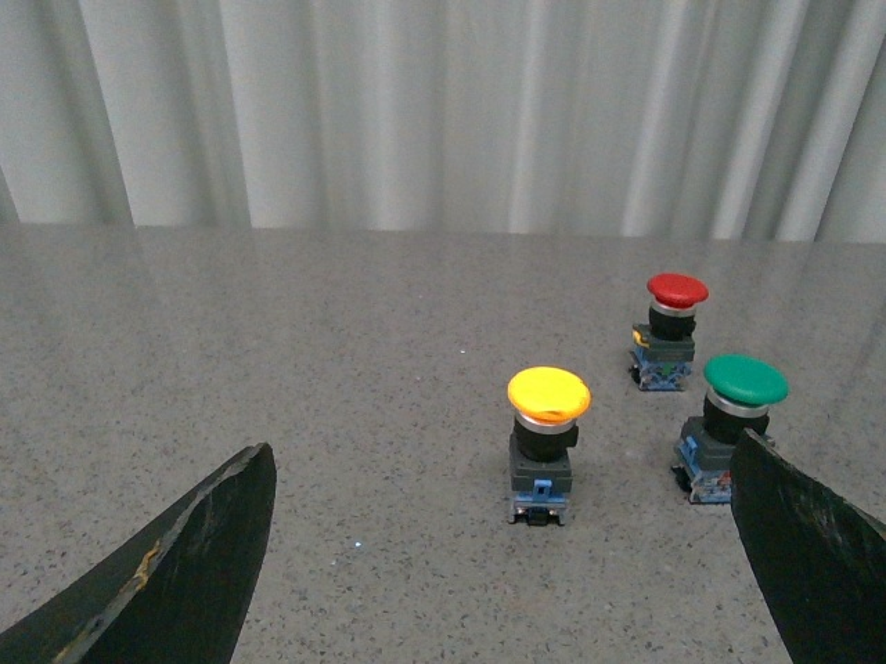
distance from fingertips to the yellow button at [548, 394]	16.0 cm.
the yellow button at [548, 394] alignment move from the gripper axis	Right 4.1 cm, then down 8.1 cm.
